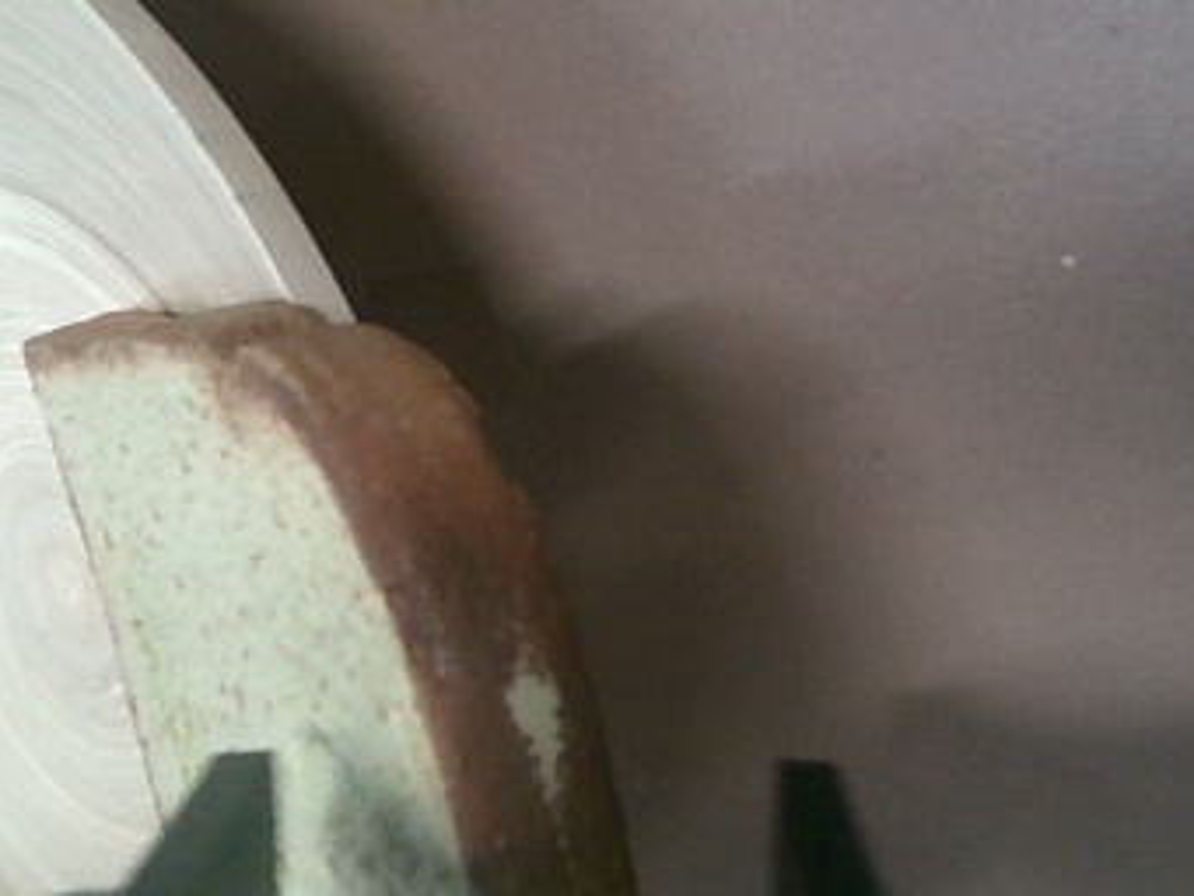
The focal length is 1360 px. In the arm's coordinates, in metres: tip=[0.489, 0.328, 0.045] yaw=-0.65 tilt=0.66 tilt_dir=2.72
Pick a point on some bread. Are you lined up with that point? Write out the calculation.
Bread: at (306, 526)
Going straight down, the gripper lands at: (532, 834)
Offset right in the image ≈ -0.016 m
Offset up in the image ≈ 0.042 m
Image right, in the arm's axes = (cos(yaw), sin(yaw)) = (cos(-0.65), sin(-0.65)) = (0.796, -0.605)
Image up, in the arm's axes = (-sin(yaw), cos(yaw)) = (0.605, 0.796)
Move = offset right × image right + offset up × image up = -0.016 × (0.796, -0.605) + 0.042 × (0.605, 0.796) = (0.013, 0.043) m
Target = tip + move = (0.489, 0.328) + (0.013, 0.043) = (0.502, 0.371) m
Distance to move = √(0.013² + 0.043²) = 0.045 m
Lined up (within 0.02 m)? 0.045 ≥ 0.02, so no
